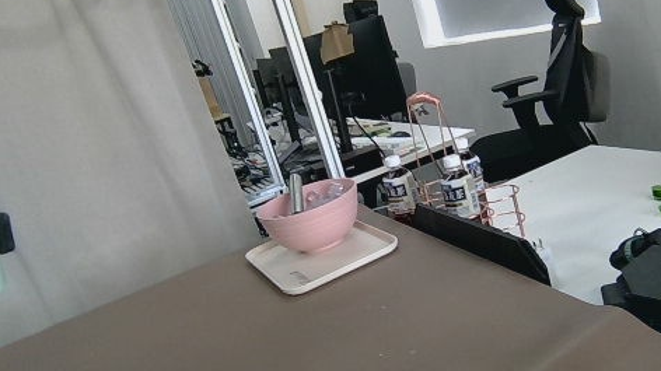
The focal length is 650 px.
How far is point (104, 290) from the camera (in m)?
1.790
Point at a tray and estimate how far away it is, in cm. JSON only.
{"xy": [297, 272], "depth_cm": 114.2}
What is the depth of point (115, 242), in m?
1.795
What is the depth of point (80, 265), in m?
1.761
